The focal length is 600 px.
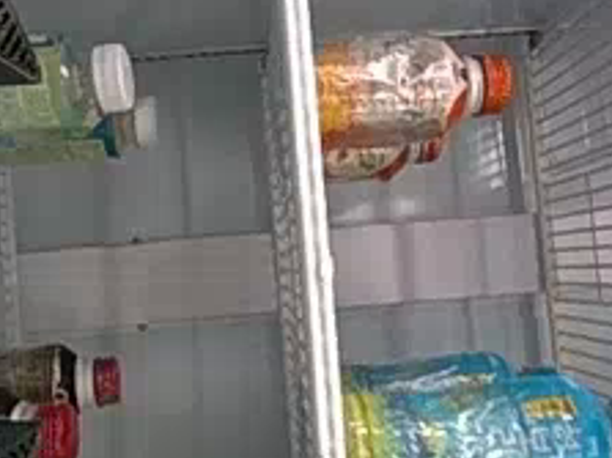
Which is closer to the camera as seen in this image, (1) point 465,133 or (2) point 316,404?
(2) point 316,404

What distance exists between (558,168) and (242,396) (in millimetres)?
397

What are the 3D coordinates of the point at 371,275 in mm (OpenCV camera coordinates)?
(67, 49, 629)

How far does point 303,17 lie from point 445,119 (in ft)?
0.372

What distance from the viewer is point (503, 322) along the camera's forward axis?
2.177 feet

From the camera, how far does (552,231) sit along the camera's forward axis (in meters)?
0.627

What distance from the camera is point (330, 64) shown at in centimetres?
35.0

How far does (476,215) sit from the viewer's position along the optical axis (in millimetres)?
667

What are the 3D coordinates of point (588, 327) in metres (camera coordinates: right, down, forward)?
(0.286, 0.101, 0.626)

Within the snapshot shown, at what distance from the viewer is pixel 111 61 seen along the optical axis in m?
0.345

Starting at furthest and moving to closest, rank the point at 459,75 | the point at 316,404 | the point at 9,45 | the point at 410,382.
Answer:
the point at 410,382 → the point at 459,75 → the point at 316,404 → the point at 9,45

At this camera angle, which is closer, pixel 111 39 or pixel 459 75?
pixel 459 75

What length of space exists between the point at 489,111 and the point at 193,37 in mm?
314

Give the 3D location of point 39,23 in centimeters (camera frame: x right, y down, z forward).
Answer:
(-23.3, -18.0, 50.7)

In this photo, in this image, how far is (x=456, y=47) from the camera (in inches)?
25.60

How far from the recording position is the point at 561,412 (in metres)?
0.348

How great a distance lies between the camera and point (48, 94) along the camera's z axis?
34.1 cm

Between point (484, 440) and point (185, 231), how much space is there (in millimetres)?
391

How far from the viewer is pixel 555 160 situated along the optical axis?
2.068 feet

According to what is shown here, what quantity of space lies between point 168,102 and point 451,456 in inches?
18.01

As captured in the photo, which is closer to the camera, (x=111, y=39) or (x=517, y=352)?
(x=111, y=39)

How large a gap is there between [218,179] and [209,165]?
0.68 inches

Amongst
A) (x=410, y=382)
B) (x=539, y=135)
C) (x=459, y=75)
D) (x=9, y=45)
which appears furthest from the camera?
(x=539, y=135)
